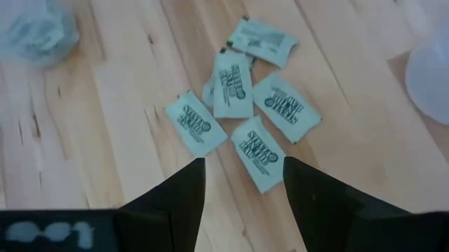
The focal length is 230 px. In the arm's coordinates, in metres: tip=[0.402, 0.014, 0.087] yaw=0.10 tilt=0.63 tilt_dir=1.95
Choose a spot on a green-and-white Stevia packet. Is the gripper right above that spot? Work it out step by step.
Green-and-white Stevia packet: at (279, 101)
Where the gripper would land: (259, 175)
Offset right in the image ≈ 0.019 m
Offset up in the image ≈ 0.063 m
Image right, in the arm's axes = (cos(yaw), sin(yaw)) = (cos(0.10), sin(0.10)) = (0.995, 0.100)
Image up, in the arm's axes = (-sin(yaw), cos(yaw)) = (-0.100, 0.995)
Move = offset right × image right + offset up × image up = 0.019 × (0.995, 0.100) + 0.063 × (-0.100, 0.995) = (0.013, 0.065) m
New position = tip + move = (0.402, 0.014) + (0.013, 0.065) = (0.415, 0.079) m
Length of the move = √(0.013² + 0.065²) = 0.066 m
Lined up (within 0.02 m)? 0.066 ≥ 0.02, so no
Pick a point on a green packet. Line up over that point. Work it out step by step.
Green packet: at (259, 150)
Where the gripper would land: (259, 175)
Offset right in the image ≈ 0.001 m
Offset up in the image ≈ 0.021 m
Image right, in the arm's axes = (cos(yaw), sin(yaw)) = (cos(0.10), sin(0.10)) = (0.995, 0.100)
Image up, in the arm's axes = (-sin(yaw), cos(yaw)) = (-0.100, 0.995)
Move = offset right × image right + offset up × image up = 0.001 × (0.995, 0.100) + 0.021 × (-0.100, 0.995) = (-0.001, 0.021) m
New position = tip + move = (0.402, 0.014) + (-0.001, 0.021) = (0.401, 0.035) m
Length of the move = √((-0.001)² + 0.021²) = 0.021 m
Lined up before the move (within 0.02 m)? 0.021 ≥ 0.02, so no
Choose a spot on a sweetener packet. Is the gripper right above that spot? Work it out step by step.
Sweetener packet: at (233, 84)
Where the gripper would land: (259, 175)
Offset right in the image ≈ -0.020 m
Offset up in the image ≈ 0.080 m
Image right, in the arm's axes = (cos(yaw), sin(yaw)) = (cos(0.10), sin(0.10)) = (0.995, 0.100)
Image up, in the arm's axes = (-sin(yaw), cos(yaw)) = (-0.100, 0.995)
Move = offset right × image right + offset up × image up = -0.020 × (0.995, 0.100) + 0.080 × (-0.100, 0.995) = (-0.028, 0.078) m
New position = tip + move = (0.402, 0.014) + (-0.028, 0.078) = (0.374, 0.092) m
Length of the move = √((-0.028)² + 0.078²) = 0.083 m
Lined up (within 0.02 m)? 0.083 ≥ 0.02, so no
